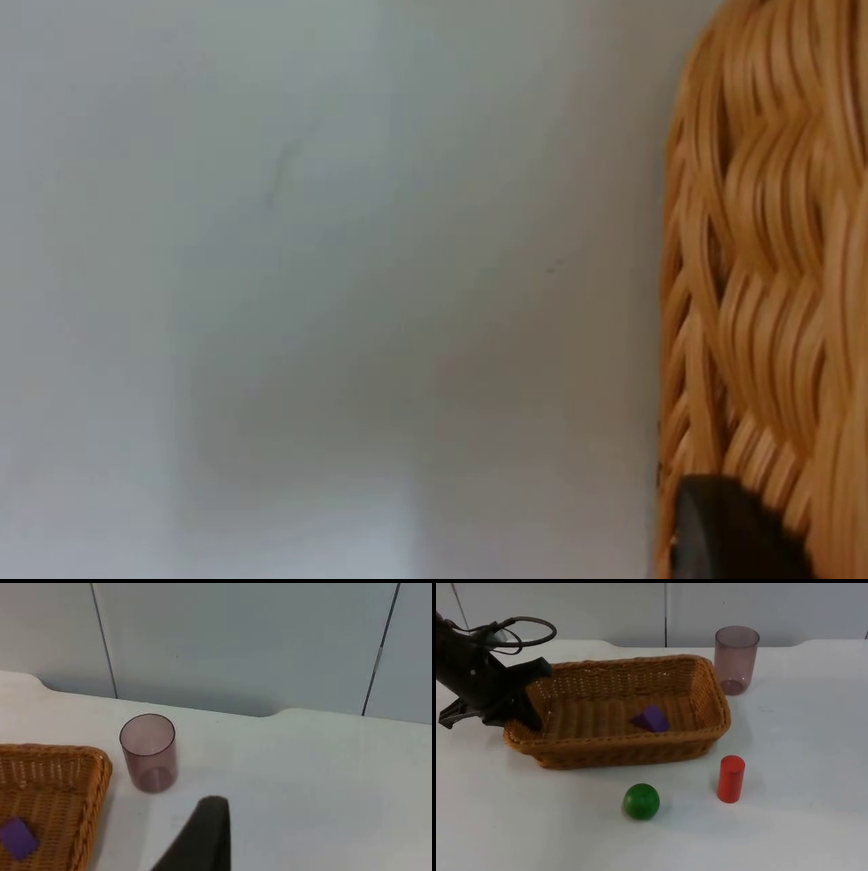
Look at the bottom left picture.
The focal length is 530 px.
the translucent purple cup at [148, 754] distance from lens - 63.9 centimeters
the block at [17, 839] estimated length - 4.7 centimeters
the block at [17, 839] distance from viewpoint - 63.3 centimeters
